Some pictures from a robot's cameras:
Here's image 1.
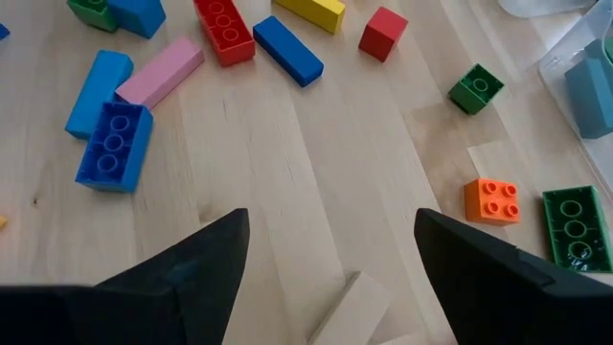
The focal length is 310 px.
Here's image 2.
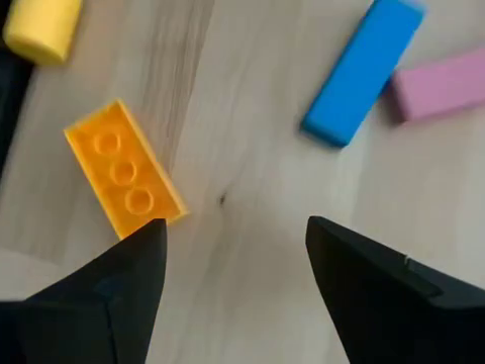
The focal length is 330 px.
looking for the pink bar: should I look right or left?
Right
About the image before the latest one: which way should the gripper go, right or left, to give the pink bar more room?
Right
